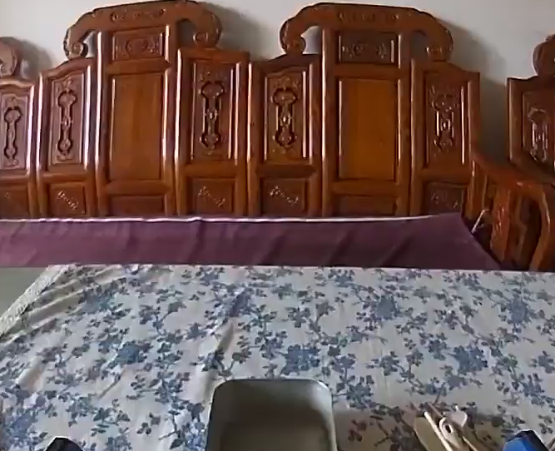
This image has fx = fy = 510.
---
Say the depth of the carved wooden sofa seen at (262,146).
1.52 m
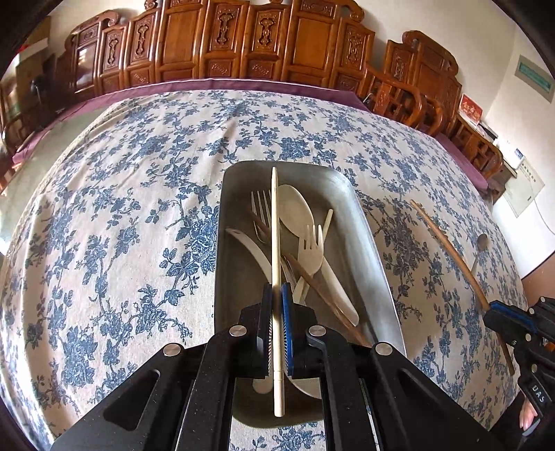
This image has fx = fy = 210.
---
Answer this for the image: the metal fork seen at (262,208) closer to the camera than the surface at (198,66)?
yes
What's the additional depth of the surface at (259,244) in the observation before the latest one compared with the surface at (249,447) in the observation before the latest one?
0.80 m
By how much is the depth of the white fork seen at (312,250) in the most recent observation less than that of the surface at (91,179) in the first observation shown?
1.37 m
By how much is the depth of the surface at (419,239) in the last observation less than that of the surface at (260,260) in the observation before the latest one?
0.96 m
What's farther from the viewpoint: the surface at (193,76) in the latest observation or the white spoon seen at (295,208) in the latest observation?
the surface at (193,76) in the latest observation
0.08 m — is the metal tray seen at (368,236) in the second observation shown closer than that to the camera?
no
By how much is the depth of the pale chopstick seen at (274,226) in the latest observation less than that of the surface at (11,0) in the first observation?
1.36 m
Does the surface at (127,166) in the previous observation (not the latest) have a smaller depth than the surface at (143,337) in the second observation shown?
no
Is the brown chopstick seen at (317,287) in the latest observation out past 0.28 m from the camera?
no
